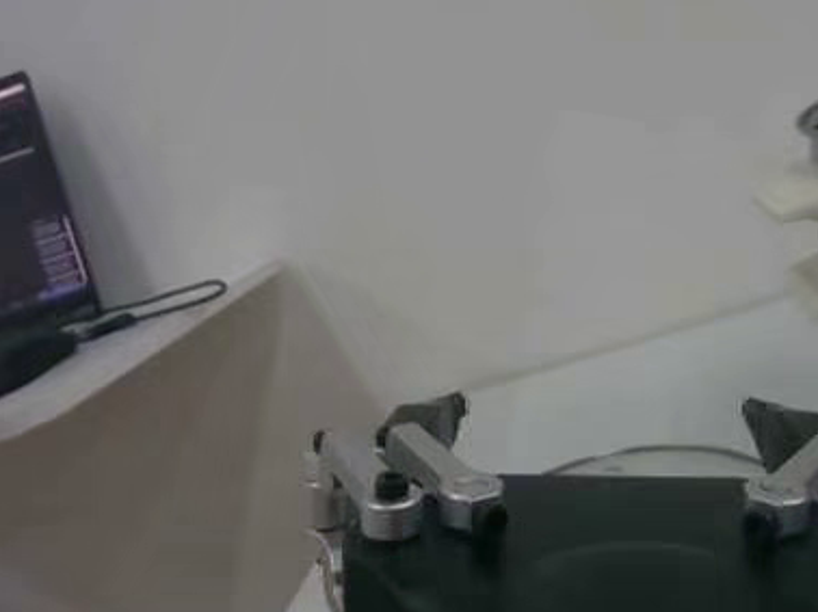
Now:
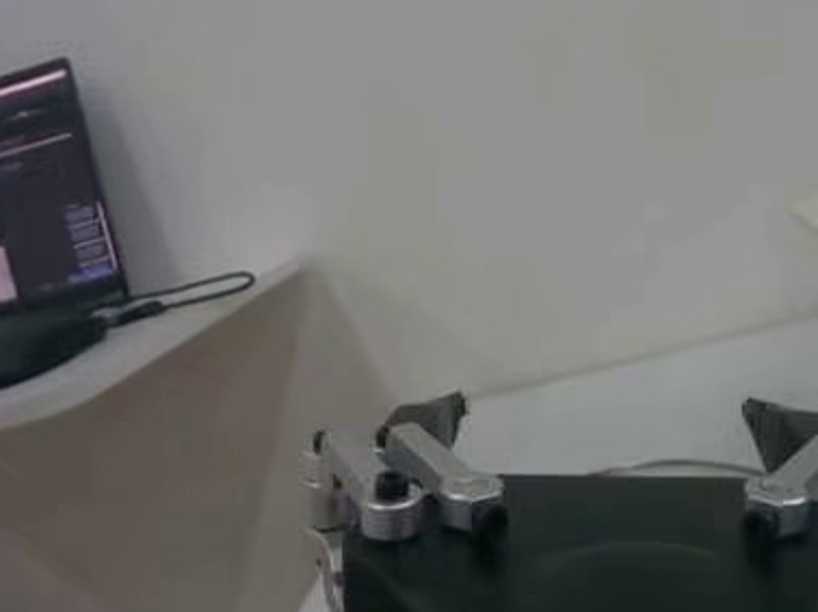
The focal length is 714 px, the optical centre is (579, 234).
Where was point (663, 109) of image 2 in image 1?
[630, 99]
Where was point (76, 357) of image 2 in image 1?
[48, 373]
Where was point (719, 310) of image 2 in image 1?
[694, 296]
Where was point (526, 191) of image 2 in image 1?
[498, 186]
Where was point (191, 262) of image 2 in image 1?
[162, 272]
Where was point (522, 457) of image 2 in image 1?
[505, 449]
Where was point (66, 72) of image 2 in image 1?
[24, 86]
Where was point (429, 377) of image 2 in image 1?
[409, 374]
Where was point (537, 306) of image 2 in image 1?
[514, 300]
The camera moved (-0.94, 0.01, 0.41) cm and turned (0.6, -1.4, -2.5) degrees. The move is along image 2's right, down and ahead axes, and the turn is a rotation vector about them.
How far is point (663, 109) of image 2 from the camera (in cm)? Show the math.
Same point in image 1: (630, 99)
Lens distortion: small
Without the rotation = (630, 99) rotated by (-0.6, 1.4, 2.5) degrees = (653, 109)
Parallax in x = 653 - 663 = -10 px
Pixels from centre = 653 - 579 = 74 px
Depth = (focal length * move right - pixels from centre * move ahead) / parallax = (714 * (-0.94) - 74 * 0.41) / (-10) = (-671.16 - 30.34) / (-10) = -701.5 / (-10) = 70.2 cm
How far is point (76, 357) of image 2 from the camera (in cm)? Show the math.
Same point in image 1: (48, 373)
Lens distortion: small
Without the rotation = (48, 373) rotated by (-0.6, 1.4, 2.5) degrees = (68, 356)
Parallax in x = 68 - 76 = -8 px, too small to triangulate
Estimated depth ~ 51.1 cm
